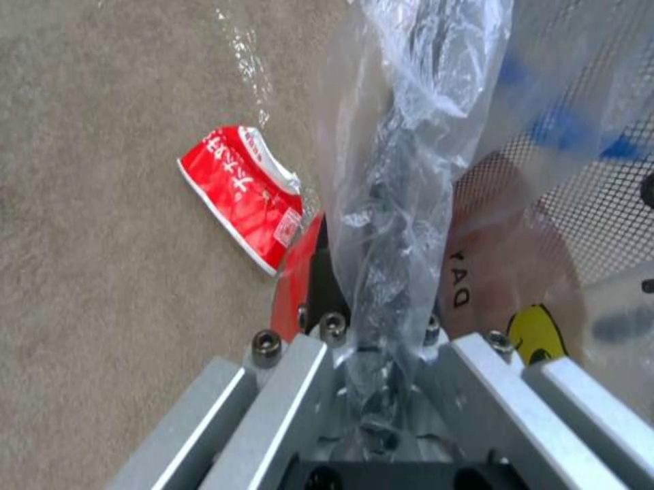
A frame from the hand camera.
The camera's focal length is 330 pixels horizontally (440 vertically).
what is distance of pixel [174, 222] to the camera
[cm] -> About 43.3 cm.
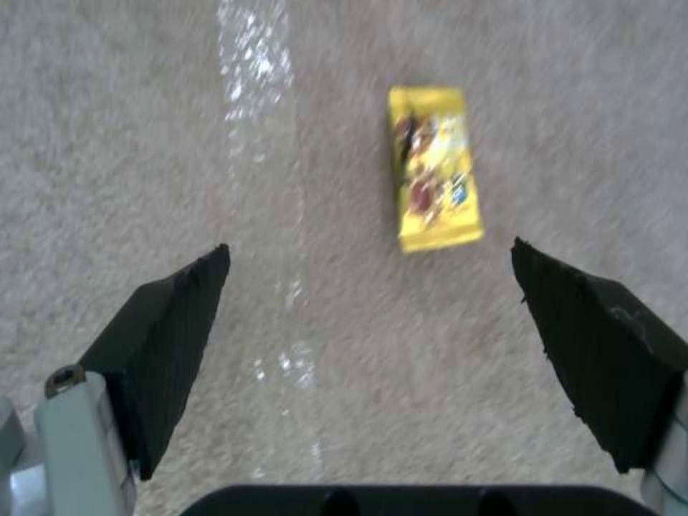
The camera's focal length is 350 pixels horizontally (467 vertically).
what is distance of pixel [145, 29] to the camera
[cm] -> About 19.1 cm.
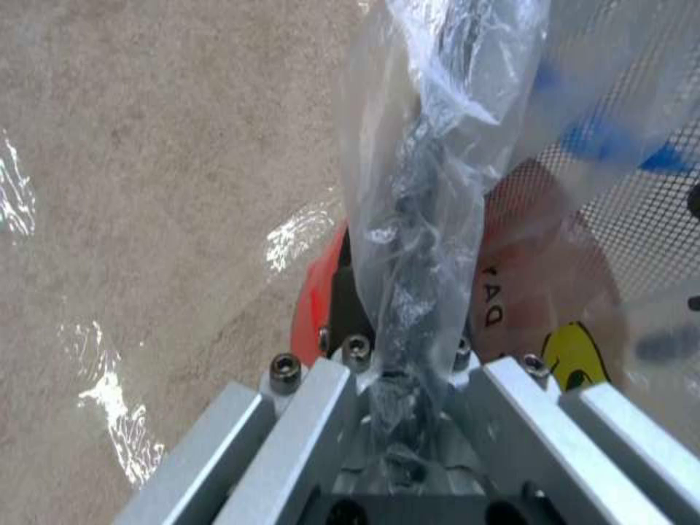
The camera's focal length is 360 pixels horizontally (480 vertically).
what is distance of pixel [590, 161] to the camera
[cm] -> About 18.5 cm.
